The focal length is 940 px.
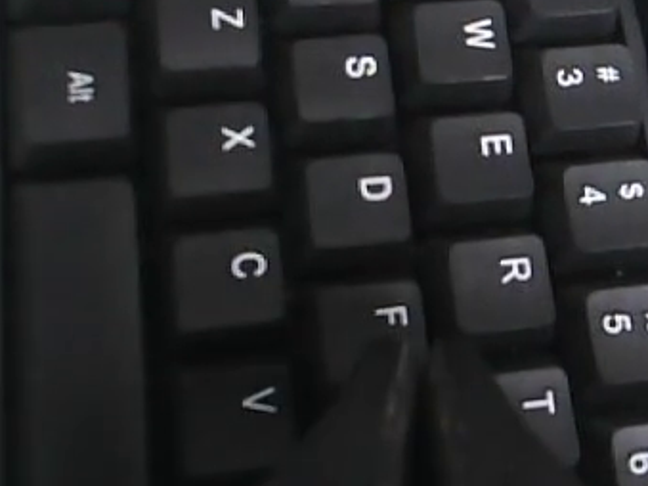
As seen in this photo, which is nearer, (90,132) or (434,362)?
(434,362)

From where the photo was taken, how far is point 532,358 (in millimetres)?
132

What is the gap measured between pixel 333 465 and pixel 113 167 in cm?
6.8

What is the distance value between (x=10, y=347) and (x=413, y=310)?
55 mm

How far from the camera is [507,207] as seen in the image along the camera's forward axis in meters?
0.136

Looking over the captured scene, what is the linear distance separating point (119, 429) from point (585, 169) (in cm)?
7.5

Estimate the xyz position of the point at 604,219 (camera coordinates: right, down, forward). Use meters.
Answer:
(0.041, -0.003, 0.135)

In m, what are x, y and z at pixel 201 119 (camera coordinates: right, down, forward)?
(-0.018, -0.018, 0.137)

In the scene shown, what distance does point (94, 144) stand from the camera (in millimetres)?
137

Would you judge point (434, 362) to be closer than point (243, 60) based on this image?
Yes

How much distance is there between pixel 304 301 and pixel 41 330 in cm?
3.5

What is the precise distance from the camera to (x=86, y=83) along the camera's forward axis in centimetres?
13.8

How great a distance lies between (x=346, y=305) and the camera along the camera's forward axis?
0.132 m

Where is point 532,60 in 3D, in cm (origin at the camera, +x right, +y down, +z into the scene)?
(3.2, -2.8, 14.2)

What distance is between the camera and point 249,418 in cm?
12.8

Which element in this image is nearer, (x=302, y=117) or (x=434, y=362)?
(x=434, y=362)

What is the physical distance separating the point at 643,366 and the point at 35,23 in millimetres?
101

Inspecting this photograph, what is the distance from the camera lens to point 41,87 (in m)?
0.138

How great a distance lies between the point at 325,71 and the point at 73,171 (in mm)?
39

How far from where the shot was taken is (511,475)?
82 millimetres

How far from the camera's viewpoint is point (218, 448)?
12.7 centimetres
